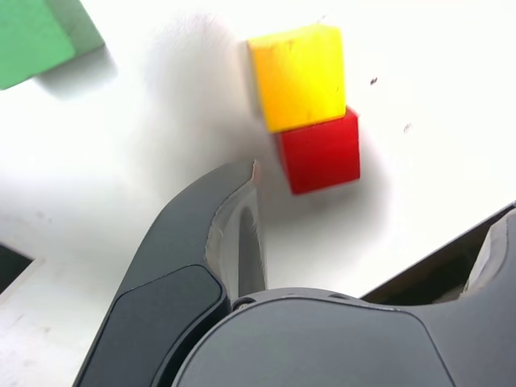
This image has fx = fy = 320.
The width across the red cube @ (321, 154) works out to 4.0 cm.
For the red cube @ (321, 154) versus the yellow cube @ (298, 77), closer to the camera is the yellow cube.
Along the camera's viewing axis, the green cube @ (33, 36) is 12.4 cm out.
